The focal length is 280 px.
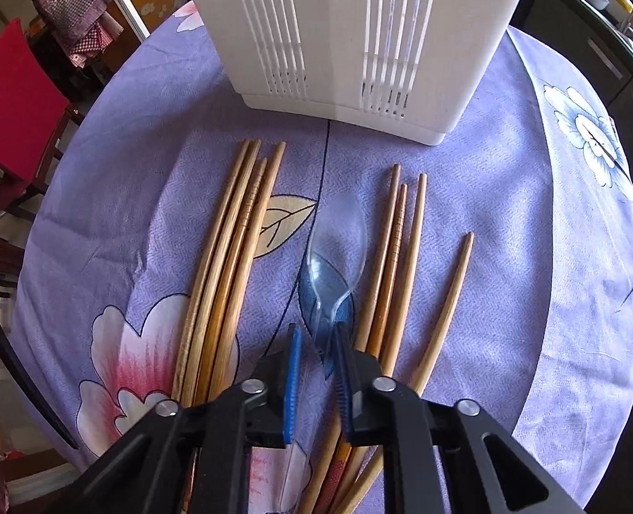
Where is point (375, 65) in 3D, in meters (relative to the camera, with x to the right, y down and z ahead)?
(0.027, -0.088, 0.102)

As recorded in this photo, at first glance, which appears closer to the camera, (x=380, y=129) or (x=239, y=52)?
(x=239, y=52)

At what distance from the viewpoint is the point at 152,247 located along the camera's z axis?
0.145 m

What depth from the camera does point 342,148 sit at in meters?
0.151

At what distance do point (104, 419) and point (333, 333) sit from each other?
17.0 cm

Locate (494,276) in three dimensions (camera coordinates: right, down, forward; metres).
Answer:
(0.097, 0.010, 0.128)

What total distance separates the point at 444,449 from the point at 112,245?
0.207 m

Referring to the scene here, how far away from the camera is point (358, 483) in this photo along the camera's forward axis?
0.104 meters

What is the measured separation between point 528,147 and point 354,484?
0.795 feet

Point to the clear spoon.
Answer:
(337, 244)

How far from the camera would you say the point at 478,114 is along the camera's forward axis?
6.09 inches

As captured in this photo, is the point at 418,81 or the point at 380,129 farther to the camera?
the point at 380,129

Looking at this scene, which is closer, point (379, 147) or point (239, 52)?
point (239, 52)

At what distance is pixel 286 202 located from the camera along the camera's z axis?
14.6cm

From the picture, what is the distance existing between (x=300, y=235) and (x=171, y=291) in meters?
0.079

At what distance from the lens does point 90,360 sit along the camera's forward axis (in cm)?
13.2

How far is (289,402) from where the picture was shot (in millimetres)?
74

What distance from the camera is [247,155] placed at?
0.503 feet
